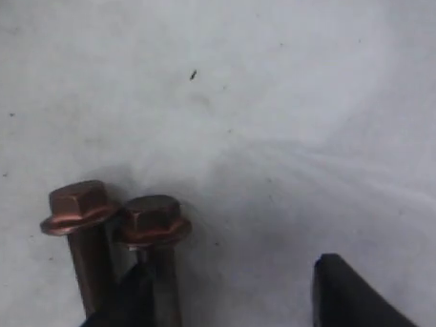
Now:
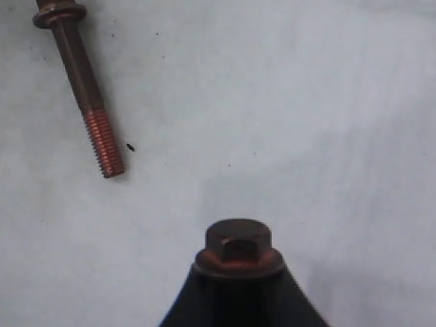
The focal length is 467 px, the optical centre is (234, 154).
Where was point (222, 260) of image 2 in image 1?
moved
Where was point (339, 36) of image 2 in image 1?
out of view
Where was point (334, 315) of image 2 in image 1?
out of view
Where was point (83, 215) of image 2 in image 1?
out of view
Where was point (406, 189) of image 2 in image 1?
out of view
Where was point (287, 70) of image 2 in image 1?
out of view
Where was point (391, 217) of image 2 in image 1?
out of view
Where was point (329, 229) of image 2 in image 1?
out of view
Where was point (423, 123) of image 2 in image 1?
out of view
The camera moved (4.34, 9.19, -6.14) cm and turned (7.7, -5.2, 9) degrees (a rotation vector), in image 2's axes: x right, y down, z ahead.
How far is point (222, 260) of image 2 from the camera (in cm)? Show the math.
Same point in image 1: it moved, so can't triangulate
Depth ~ 10.1 cm
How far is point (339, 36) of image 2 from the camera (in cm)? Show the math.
Same point in image 1: out of view, so can't triangulate
Depth ~ 17.9 cm
